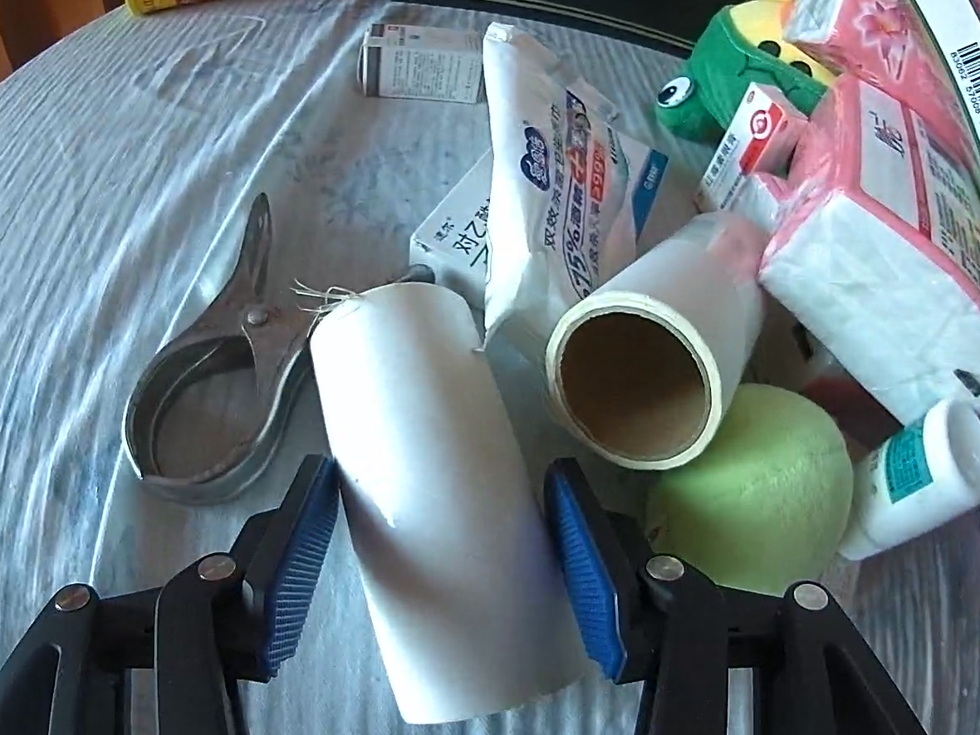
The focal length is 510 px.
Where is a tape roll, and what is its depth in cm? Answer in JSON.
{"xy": [644, 374], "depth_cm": 12.4}
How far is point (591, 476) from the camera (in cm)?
14.9
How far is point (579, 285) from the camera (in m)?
0.13
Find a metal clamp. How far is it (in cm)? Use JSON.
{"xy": [221, 383], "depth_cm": 14.9}
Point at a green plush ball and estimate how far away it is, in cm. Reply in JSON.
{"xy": [757, 487], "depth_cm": 10.6}
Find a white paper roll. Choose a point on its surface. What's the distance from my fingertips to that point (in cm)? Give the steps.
Where the fingertips would meet: pixel (443, 469), depth ≈ 13.1 cm
White paper roll: pixel (445, 499), depth ≈ 10.1 cm
Ahead = object depth - fingertip depth = 10.1 - 13.1 = -3.0 cm
Right of the fingertips ≈ 0.1 cm
Down from the fingertips ≈ -0.1 cm
Distance = √(ahead² + right² + down²) = √((-3.0)² + 0.1² + (-0.1)²) = 3.0 cm
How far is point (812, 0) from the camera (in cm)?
14.1
